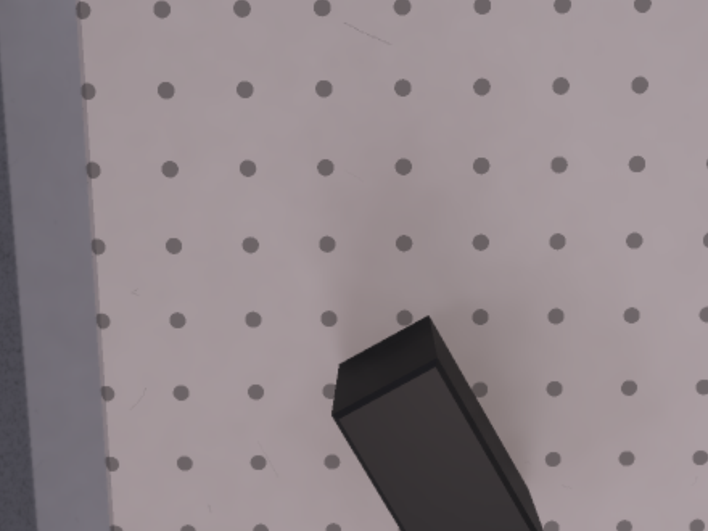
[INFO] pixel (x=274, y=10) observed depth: 25.5 cm
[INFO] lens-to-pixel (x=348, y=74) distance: 25.8 cm
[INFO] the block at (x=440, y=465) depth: 23.2 cm
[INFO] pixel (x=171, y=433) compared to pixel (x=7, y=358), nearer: Pixel (x=171, y=433)
